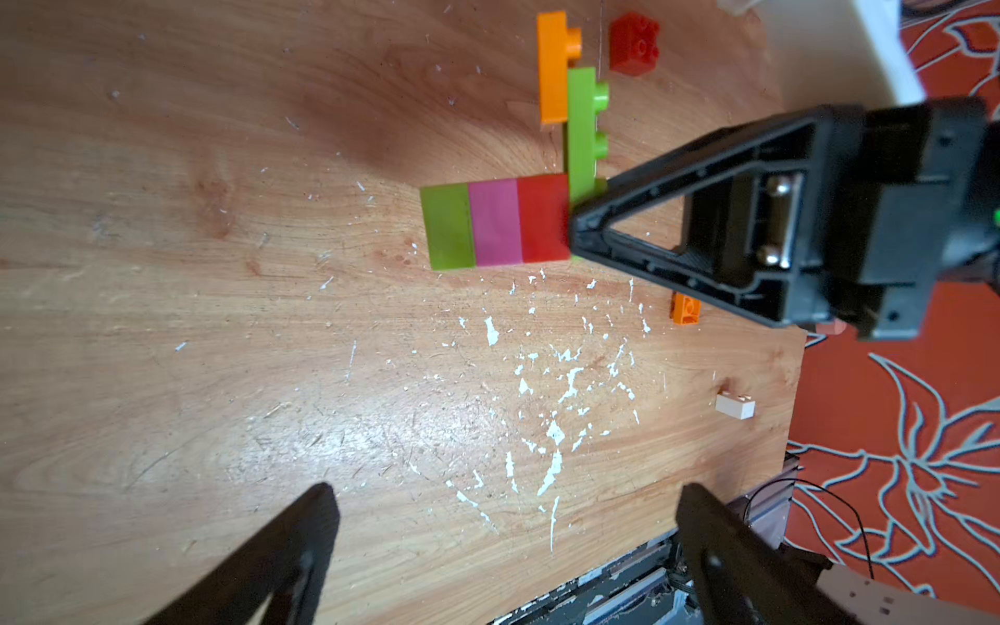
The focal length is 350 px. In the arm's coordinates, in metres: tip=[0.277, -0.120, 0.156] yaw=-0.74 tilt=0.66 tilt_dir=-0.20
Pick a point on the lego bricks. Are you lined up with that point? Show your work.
Lego bricks: at (495, 222)
Spot straight below the gripper: (376, 362)
Gap right in the picture ≈ 0.028 m
Gap up in the picture ≈ 0.073 m
Picture right, in the arm's axes = (cos(yaw), sin(yaw)) = (cos(-0.74), sin(-0.74)) = (0.738, -0.674)
Picture up, in the arm's axes = (-sin(yaw), cos(yaw)) = (0.674, 0.738)
Move = gap right × picture right + gap up × picture up = 0.028 × (0.738, -0.674) + 0.073 × (0.674, 0.738) = (0.070, 0.035) m
Target = tip + move = (0.277, -0.120) + (0.070, 0.035) = (0.347, -0.085) m
Length of the move = √(0.070² + 0.035²) = 0.078 m
Lined up (within 0.02 m)? 0.078 ≥ 0.02, so no
